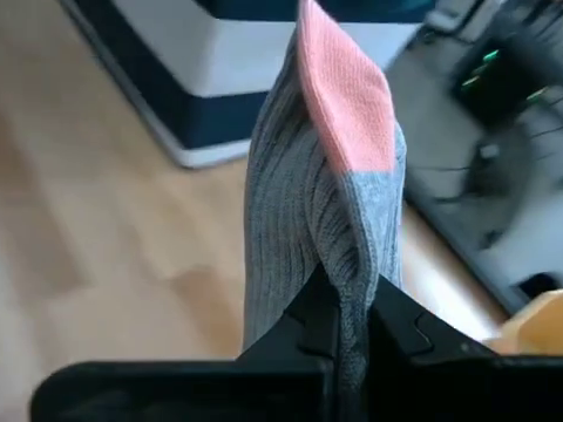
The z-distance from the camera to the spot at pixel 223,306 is 300 mm.
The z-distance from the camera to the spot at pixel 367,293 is 80 mm.
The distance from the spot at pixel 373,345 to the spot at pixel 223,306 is 240 mm.
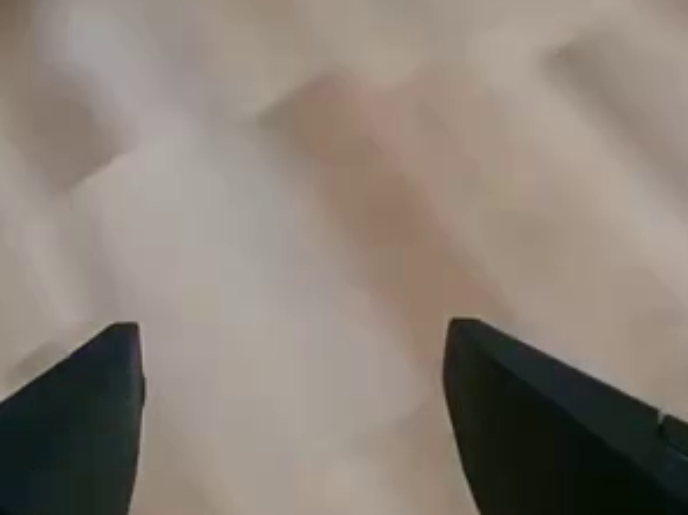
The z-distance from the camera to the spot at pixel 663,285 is 251 mm.
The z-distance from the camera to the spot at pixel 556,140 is 268 mm.
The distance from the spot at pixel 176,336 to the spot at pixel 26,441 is 199 mm.
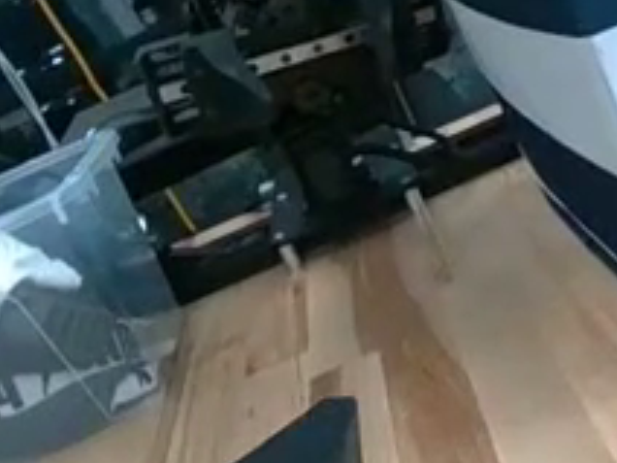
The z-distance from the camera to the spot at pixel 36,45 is 3822 mm.
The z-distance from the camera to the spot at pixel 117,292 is 627 mm.
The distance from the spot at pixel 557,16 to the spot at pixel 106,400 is 416 mm.
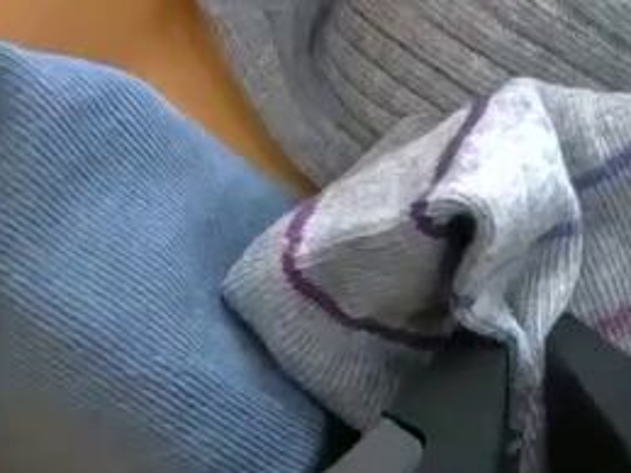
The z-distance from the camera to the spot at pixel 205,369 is 104 mm.
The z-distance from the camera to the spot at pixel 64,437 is 105 mm.
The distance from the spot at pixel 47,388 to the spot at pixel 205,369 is 19 mm.
